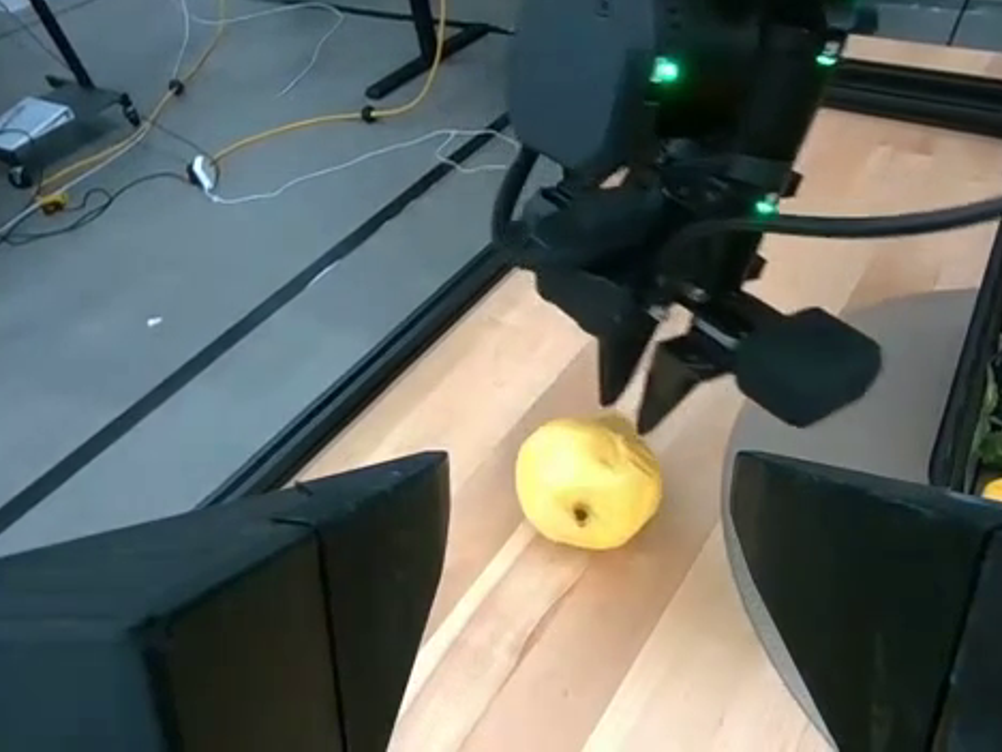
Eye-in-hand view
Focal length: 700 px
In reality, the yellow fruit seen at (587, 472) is 8.3 cm wide.
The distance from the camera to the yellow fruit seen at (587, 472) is 38.8 cm.
